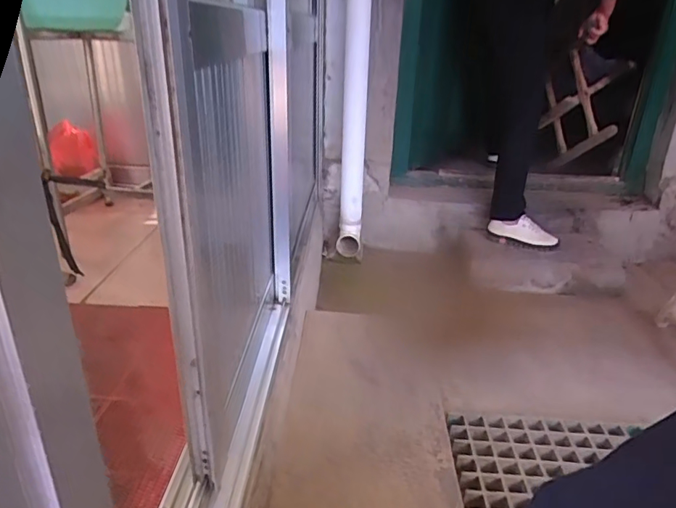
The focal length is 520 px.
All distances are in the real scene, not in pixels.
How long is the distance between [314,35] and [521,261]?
0.961 metres

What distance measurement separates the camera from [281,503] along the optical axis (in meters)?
0.751

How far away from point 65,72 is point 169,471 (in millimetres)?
1438

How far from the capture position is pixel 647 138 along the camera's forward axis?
1.850 meters

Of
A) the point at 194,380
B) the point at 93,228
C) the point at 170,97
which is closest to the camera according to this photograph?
the point at 170,97

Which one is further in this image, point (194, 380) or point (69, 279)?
point (69, 279)

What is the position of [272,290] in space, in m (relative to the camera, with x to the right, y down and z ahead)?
(-0.139, 0.078, 1.097)

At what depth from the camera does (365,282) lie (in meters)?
1.718

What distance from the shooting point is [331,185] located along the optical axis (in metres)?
1.834

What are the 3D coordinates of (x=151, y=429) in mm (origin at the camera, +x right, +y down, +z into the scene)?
(-276, 260, 763)

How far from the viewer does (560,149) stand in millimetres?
1985

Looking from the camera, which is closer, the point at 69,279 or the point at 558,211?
the point at 69,279

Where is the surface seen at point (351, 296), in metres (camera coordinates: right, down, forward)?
(0.041, 0.130, 1.578)

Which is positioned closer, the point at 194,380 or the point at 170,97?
the point at 170,97

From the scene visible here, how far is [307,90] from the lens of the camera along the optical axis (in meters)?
1.663

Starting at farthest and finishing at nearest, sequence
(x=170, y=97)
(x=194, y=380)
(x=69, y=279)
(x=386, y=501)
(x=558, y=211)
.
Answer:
(x=558, y=211) → (x=69, y=279) → (x=386, y=501) → (x=194, y=380) → (x=170, y=97)

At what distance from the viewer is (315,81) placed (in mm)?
1657

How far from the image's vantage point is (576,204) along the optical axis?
1785 mm

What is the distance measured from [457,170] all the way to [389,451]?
1.245 meters

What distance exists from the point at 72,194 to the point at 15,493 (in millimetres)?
1385

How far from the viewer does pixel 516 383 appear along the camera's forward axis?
122.1 cm

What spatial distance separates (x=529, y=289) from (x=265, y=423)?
109.8 centimetres

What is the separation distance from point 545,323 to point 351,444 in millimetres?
1001
